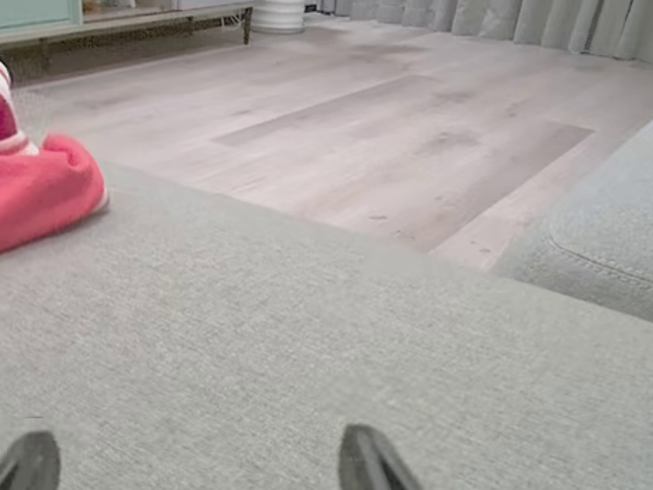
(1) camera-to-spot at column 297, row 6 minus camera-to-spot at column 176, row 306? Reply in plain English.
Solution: Taking the spot at column 176, row 306 as the reference, the spot at column 297, row 6 is farther away by 3.10 meters.
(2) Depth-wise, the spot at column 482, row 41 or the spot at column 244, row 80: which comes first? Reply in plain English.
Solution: Between the spot at column 244, row 80 and the spot at column 482, row 41, the nearer to the camera turns out to be the spot at column 244, row 80.
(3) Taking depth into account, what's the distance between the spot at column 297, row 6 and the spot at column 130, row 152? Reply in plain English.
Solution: From the spot at column 297, row 6 to the spot at column 130, row 152 it is 1.90 meters.
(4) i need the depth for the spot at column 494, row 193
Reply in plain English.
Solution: Relative to the camera, the spot at column 494, row 193 sits at a depth of 1.70 meters.
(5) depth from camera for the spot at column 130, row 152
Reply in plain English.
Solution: Measured from the camera, the spot at column 130, row 152 is 1.72 meters away.
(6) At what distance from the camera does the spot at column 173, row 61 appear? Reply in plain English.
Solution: The photo places the spot at column 173, row 61 at a depth of 2.71 meters.
